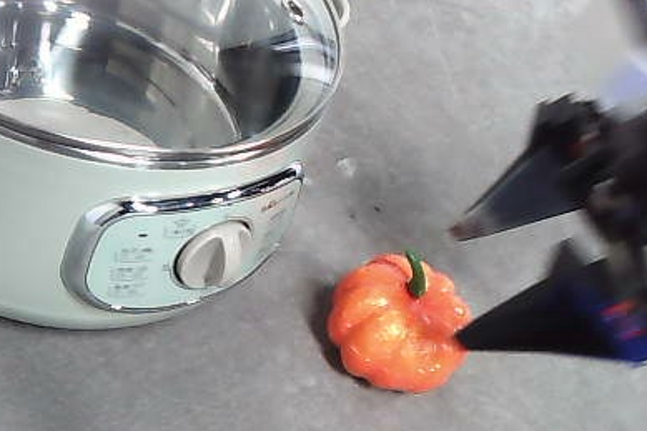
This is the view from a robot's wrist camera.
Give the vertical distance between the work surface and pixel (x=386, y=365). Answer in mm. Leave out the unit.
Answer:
29
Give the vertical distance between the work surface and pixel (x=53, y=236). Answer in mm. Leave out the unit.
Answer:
89
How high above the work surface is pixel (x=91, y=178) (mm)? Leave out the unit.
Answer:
126
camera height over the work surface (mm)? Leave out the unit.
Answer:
346
